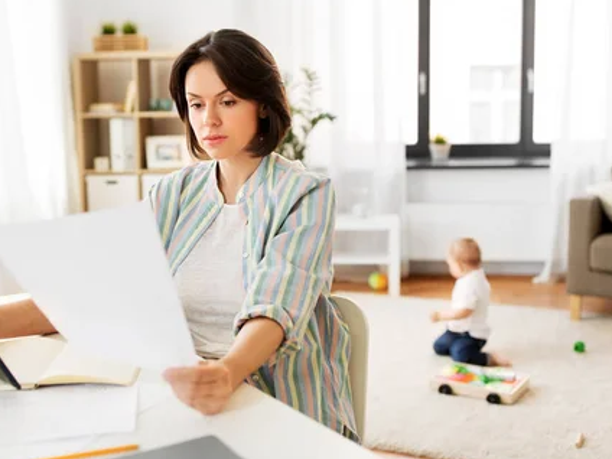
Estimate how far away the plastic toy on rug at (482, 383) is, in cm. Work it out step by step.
Opposite edges: (435, 379), (528, 388)
Actual span ≈ 32.4 cm
Span in the image = √((528 − 435)² + (388 − 379)²) = 93 px
Focal length ≈ 890 px
Depth = focal length × actual span / span in the image = 890 × 32.4 / 93 = 310.1 cm
